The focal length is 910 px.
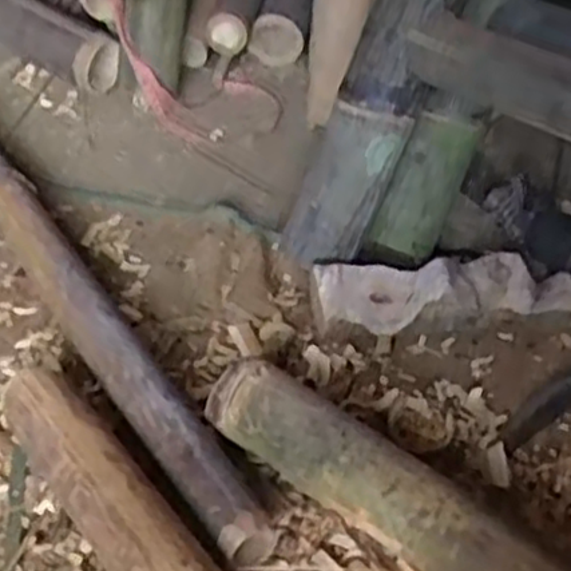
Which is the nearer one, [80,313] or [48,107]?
[80,313]

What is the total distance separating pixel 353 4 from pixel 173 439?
0.556m

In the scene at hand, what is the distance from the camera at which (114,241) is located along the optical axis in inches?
35.65

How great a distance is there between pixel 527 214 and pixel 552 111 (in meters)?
0.174

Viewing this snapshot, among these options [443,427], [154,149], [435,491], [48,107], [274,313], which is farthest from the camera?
[48,107]

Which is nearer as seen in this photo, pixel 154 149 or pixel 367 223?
pixel 367 223

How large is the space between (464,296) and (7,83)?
2.119ft

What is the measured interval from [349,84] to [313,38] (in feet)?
0.910

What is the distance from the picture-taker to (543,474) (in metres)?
0.701

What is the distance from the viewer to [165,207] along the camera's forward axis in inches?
37.18

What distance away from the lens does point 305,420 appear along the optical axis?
64.9 cm

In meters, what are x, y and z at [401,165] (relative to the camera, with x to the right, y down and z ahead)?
(0.105, -0.108, 0.817)

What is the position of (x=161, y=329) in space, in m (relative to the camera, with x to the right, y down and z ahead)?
(-0.109, 0.039, 0.811)

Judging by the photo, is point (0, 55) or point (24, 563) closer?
point (24, 563)

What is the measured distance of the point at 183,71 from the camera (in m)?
1.120

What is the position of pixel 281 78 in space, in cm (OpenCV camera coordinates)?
(-0.4, -26.8, 119.6)

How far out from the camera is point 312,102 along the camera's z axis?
1.056 m

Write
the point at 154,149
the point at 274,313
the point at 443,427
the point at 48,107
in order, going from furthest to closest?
the point at 48,107, the point at 154,149, the point at 274,313, the point at 443,427

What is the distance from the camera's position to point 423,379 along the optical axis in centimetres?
77.5

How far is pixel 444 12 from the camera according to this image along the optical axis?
0.757 metres

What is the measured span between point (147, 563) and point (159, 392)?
0.154 m

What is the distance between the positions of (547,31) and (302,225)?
0.876ft

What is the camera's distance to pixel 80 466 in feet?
2.060
